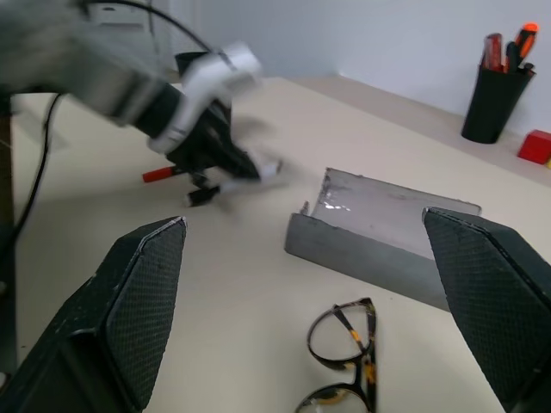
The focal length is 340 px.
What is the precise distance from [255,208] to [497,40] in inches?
19.24

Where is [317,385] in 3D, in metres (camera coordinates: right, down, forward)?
(0.027, 0.109, 0.206)

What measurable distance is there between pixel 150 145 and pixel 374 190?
222 mm

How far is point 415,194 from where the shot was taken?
337 mm

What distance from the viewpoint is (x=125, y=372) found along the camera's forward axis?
6.1 centimetres

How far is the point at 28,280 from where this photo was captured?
0.258 m

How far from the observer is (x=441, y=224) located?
0.092 m

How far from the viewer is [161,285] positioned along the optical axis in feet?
0.258

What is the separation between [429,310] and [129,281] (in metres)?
0.256

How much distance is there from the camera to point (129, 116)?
0.275 metres

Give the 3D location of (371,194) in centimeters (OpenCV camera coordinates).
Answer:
(10.1, -1.0, 35.2)

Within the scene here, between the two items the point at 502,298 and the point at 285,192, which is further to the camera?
the point at 285,192

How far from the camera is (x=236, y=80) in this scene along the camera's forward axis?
0.293 meters

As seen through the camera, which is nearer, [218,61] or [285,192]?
[218,61]

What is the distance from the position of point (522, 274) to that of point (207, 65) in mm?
278

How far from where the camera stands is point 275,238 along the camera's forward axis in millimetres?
321

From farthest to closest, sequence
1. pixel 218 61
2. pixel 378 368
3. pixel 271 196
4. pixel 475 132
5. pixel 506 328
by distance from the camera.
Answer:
1. pixel 475 132
2. pixel 271 196
3. pixel 218 61
4. pixel 378 368
5. pixel 506 328

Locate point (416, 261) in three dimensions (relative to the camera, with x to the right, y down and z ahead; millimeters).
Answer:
(110, 44, 261)

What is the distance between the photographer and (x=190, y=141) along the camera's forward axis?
30.7 cm

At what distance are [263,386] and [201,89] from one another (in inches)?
8.94

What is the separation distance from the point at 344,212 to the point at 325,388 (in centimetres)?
19.5

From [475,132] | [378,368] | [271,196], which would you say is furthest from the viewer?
[475,132]

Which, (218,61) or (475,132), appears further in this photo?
(475,132)
